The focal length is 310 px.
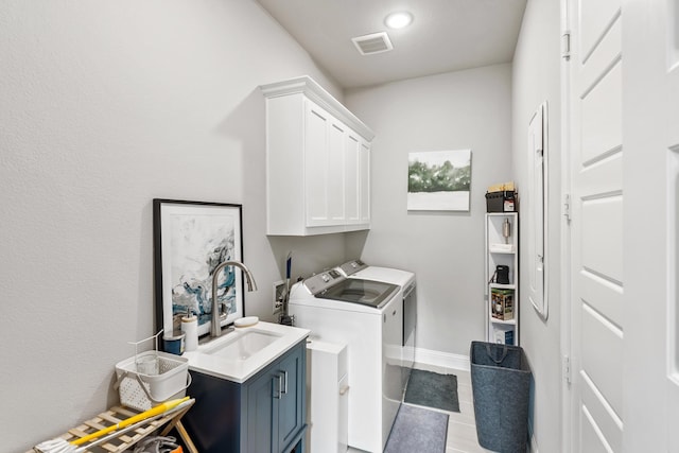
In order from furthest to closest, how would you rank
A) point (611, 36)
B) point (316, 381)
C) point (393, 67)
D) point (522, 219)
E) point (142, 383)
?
point (393, 67)
point (522, 219)
point (316, 381)
point (142, 383)
point (611, 36)

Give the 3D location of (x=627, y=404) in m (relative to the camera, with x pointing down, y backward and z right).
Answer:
(0.32, -0.56, 0.52)

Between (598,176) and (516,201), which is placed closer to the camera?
(598,176)

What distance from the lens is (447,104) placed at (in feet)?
10.1

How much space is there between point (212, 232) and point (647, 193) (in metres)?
1.69

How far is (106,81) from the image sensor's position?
1.21 m

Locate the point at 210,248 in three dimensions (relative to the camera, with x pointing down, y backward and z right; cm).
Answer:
(12, -167, -70)

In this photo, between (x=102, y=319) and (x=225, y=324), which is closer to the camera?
(x=102, y=319)

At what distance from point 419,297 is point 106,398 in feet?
8.76

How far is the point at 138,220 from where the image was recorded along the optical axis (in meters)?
1.33

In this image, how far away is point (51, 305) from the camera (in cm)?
105

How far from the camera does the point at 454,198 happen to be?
3.05m

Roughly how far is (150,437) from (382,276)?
207 cm

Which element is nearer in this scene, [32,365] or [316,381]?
[32,365]

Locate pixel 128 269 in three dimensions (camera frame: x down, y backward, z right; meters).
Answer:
(0.18, -1.29, -0.88)

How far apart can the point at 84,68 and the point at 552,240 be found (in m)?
2.06

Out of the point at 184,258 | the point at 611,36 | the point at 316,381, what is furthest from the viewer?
the point at 316,381

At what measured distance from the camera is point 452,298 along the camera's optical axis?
3.10 metres

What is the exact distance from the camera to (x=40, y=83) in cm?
103

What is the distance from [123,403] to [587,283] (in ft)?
5.78

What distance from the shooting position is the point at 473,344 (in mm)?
2375

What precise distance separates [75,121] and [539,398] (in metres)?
2.49

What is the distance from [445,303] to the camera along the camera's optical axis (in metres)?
3.13
